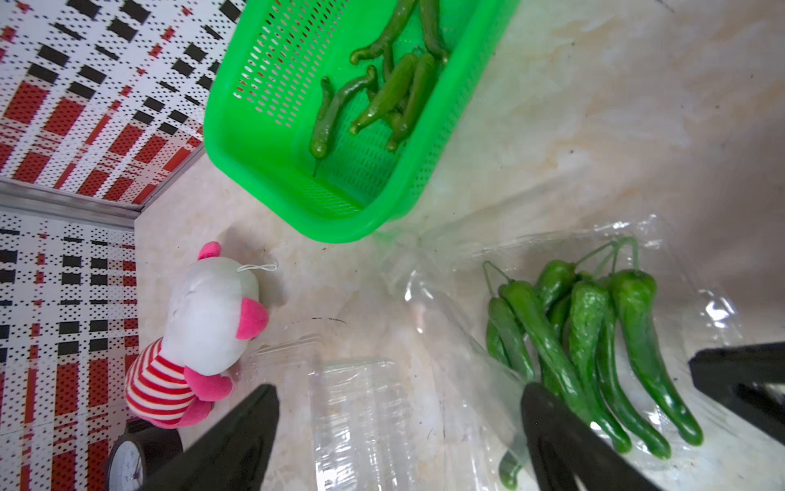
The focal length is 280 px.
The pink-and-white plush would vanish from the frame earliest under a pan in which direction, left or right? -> Right
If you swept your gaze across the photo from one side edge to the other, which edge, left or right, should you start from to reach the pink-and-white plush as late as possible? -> Right
